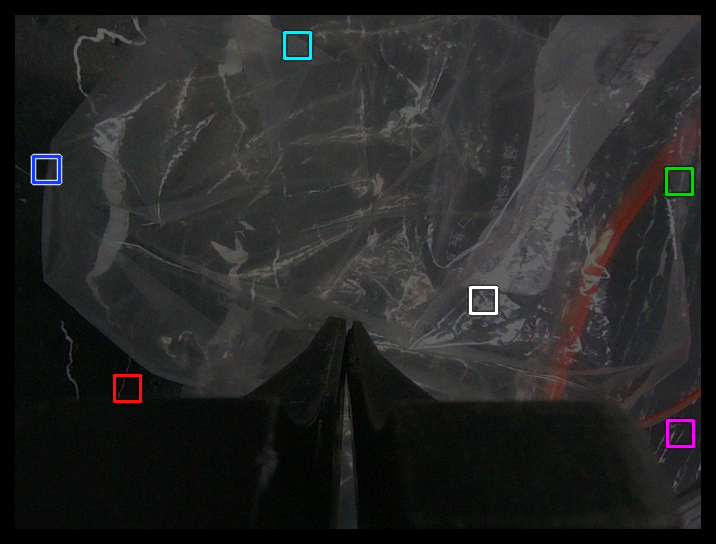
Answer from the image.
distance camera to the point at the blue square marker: 111 millimeters.
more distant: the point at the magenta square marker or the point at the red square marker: The point at the magenta square marker.
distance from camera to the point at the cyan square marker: 135 millimeters.
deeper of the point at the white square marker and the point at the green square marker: The point at the green square marker.
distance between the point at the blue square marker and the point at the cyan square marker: 83 millimeters.
